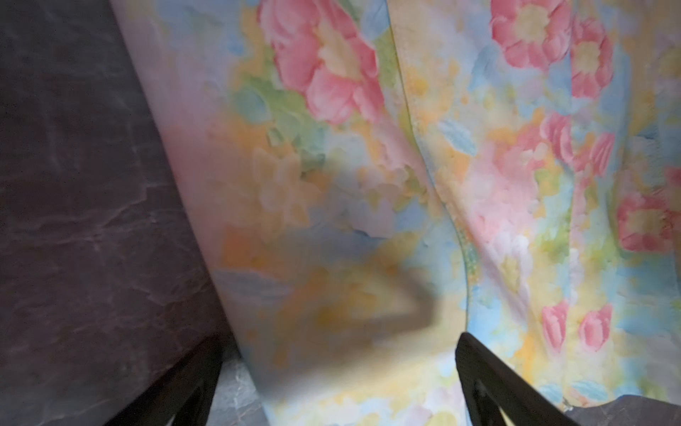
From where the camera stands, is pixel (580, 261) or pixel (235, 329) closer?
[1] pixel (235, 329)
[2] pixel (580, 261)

1

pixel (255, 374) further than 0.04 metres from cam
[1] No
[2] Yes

2

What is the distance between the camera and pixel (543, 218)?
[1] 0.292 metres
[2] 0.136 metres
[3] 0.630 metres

2

